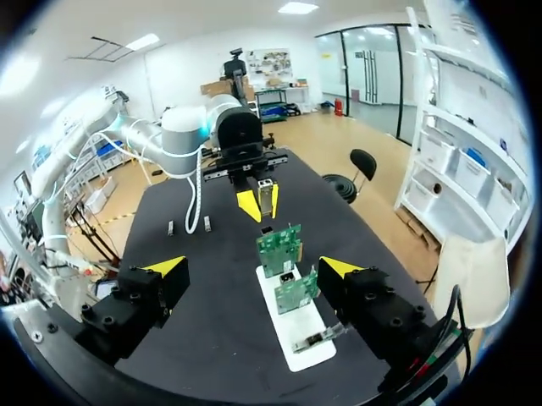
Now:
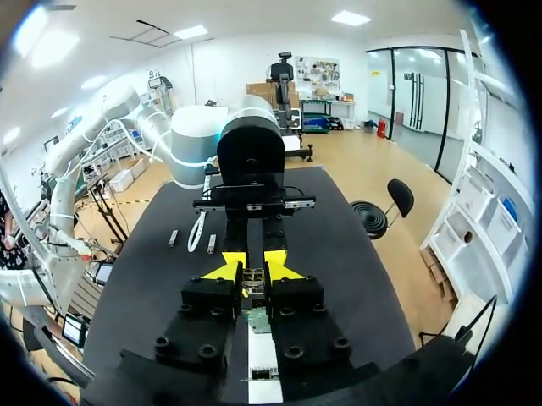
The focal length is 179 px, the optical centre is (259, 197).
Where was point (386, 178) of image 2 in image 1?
[348, 151]
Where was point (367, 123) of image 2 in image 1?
[323, 104]
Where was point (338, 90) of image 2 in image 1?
[291, 77]
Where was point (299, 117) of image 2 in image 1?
[256, 109]
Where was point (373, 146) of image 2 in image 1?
[333, 125]
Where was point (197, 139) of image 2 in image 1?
[186, 134]
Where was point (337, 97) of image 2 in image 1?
[291, 84]
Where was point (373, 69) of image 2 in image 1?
[324, 53]
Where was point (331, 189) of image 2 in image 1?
[298, 162]
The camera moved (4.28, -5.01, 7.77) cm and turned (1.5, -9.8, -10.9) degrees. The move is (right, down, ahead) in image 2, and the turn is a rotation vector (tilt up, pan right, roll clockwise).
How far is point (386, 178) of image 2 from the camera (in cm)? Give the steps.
Match in image 1: (348, 151)
Lens distortion: too large to triangulate
Depth by eye ≈ 186.8 cm
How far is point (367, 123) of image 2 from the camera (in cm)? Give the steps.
Match in image 1: (323, 104)
Lens distortion: too large to triangulate
Depth by eye ≈ 355.6 cm
